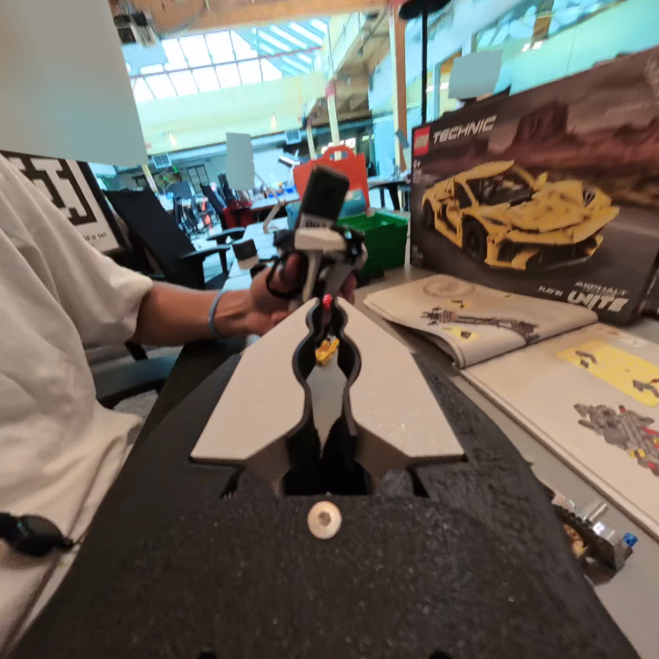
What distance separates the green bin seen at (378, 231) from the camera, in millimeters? Somewhere near 583 millimetres.
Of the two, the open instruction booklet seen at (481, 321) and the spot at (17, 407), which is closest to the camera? Should be the spot at (17, 407).
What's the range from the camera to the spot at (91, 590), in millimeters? Looks like 45 millimetres.
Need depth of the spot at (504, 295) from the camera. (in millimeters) About 436 millimetres from the camera.
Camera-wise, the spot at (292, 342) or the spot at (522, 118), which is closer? The spot at (292, 342) sits closer.
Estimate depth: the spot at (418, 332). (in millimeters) 373 millimetres, roughly.
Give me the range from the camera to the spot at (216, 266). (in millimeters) Somewhere near 3001 millimetres.
